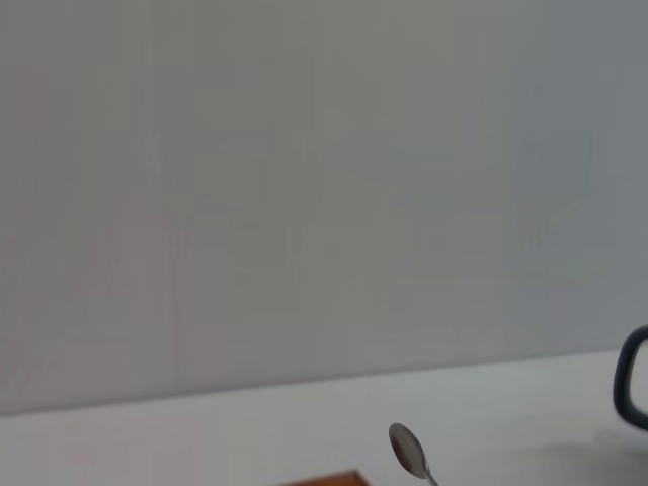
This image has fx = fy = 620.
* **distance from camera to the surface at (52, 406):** 471 millimetres
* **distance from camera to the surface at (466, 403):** 457 millimetres
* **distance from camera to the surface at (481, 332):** 521 millimetres
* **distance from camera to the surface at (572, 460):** 371 millimetres
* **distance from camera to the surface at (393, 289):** 502 millimetres
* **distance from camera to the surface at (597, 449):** 383 millimetres
